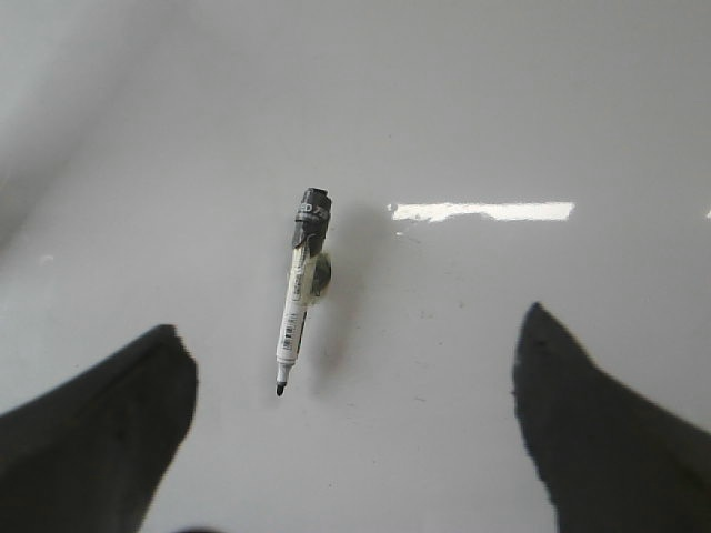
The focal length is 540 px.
**What's the depth of the spot at x=149, y=259 in this frame, in cm? Just the number.**
37.8

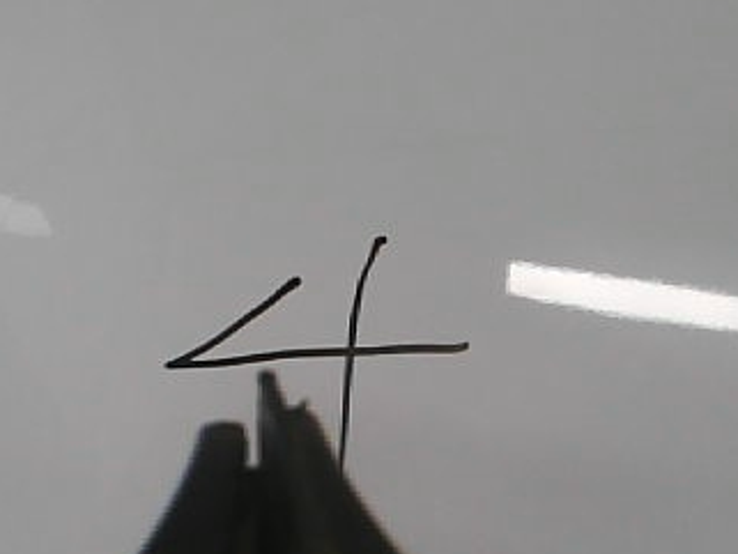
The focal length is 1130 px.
**What's the depth of the spot at x=173, y=251 in this frame, in cm? Just the number.**
45.1

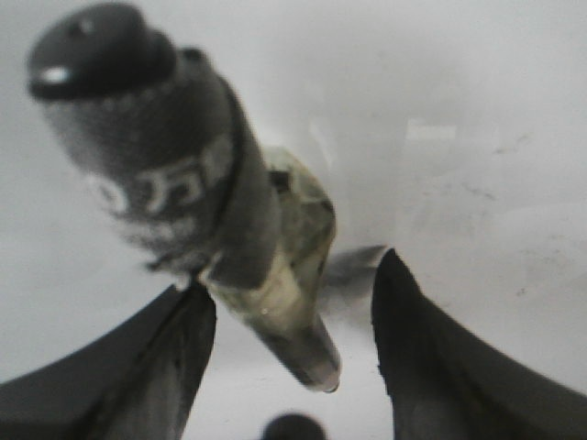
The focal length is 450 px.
**What's the depth of the spot at x=393, y=77 in this frame, in cm? Just the number.**
7.9

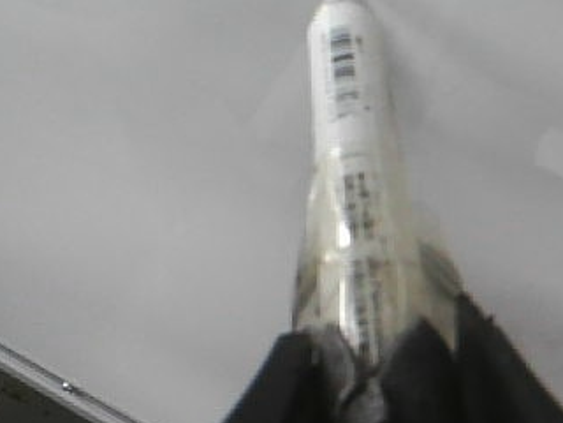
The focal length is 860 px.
**What's the depth of the spot at x=352, y=418 in this frame, in cm? Just the number.**
9.1

